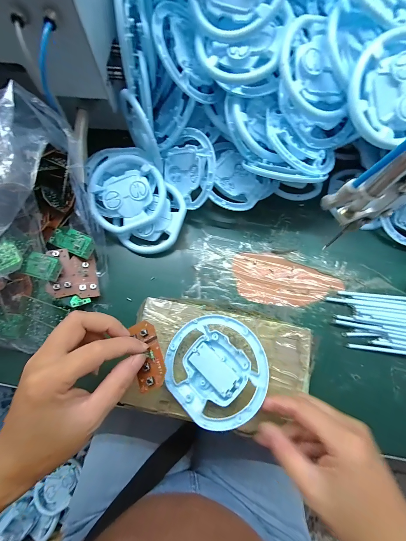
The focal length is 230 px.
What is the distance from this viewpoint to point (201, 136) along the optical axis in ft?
0.964

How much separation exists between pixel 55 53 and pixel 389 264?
47.2 cm

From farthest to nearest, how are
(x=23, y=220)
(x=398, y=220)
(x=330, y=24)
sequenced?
(x=398, y=220) → (x=23, y=220) → (x=330, y=24)

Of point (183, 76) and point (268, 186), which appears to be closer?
point (183, 76)

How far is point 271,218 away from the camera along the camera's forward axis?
13.73 inches

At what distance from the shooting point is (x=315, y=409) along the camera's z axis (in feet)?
0.614

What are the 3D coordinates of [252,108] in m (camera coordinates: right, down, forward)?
(0.060, -0.198, 0.283)

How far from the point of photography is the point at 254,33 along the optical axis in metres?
0.250

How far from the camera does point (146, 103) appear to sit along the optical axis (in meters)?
0.287

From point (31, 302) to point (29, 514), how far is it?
1.937 ft

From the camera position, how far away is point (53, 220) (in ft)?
1.023

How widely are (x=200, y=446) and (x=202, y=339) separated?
0.263 m

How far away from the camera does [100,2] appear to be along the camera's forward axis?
251mm

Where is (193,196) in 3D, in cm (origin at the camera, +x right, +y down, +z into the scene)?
(-1.4, -10.1, 31.9)

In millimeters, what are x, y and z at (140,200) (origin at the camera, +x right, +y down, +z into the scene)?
(-83, -94, 310)

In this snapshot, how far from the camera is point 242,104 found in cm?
28.5

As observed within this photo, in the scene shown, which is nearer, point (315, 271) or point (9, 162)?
point (9, 162)

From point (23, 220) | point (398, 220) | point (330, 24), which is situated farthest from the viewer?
point (398, 220)

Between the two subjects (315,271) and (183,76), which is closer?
(183,76)

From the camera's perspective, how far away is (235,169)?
1.098 ft

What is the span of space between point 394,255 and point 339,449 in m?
0.290

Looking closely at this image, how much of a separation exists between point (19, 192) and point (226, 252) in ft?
0.867

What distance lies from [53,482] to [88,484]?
0.344 metres
